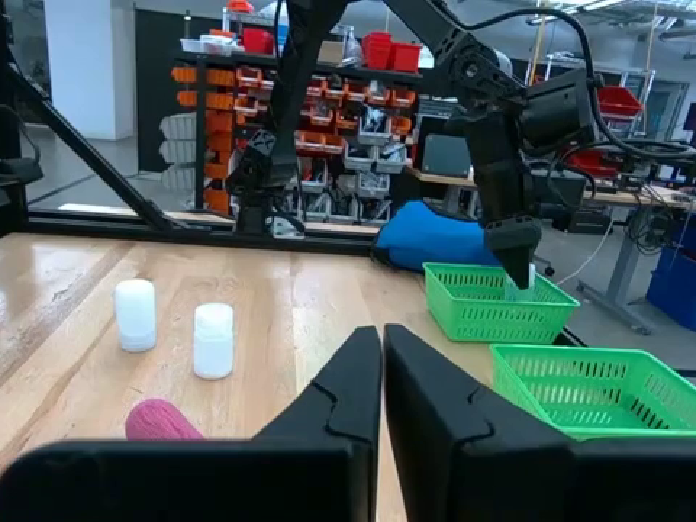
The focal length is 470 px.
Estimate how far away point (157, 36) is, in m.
3.727
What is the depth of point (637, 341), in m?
2.511
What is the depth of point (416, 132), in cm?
227.8
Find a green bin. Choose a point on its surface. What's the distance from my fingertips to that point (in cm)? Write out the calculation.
Where the fingertips would meet: pixel (378, 342), depth: about 10.9 cm
Green bin: pixel (473, 312), depth: about 49.1 cm
Ahead = object depth - fingertip depth = 49.1 - 10.9 = 38.2 cm
Right of the fingertips: about 13.7 cm
Down from the fingertips: about 3.4 cm
Total distance = sqrt(ahead^2 + right^2 + down^2) = sqrt(38.2^2 + 13.7^2 + 3.4^2) = 40.7 cm
